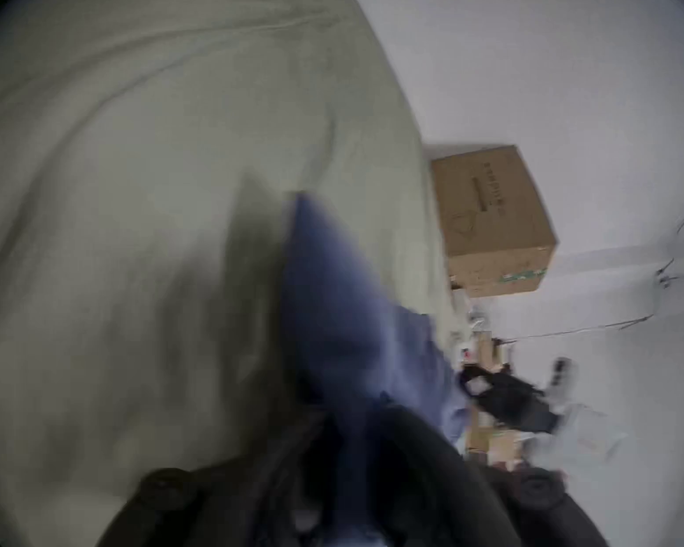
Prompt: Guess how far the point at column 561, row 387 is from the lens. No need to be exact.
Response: ~8 inches

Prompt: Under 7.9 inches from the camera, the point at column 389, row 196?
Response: Nope

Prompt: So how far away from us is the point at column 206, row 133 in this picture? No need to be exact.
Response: ~4 inches

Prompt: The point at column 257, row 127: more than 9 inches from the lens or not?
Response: Nope

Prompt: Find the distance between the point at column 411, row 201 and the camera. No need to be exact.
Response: ~19 inches

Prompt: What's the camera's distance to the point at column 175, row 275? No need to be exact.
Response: ~3 inches

